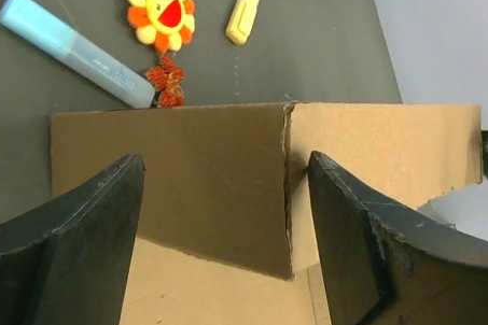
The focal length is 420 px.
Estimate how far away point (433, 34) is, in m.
0.71
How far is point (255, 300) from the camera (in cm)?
37.3
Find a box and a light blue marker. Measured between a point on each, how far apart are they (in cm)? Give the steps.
Box: pixel (226, 285), depth ~ 35.2 cm
Light blue marker: pixel (23, 14), depth ~ 25.7 cm
Difference across the image ~ 24.2 cm
Depth difference = 35.2 - 25.7 = 9.5 cm
Total distance = sqrt(difference across the image**2 + depth difference**2) = sqrt(24.2**2 + 9.5**2) = 26.0 cm
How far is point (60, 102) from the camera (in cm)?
28.1
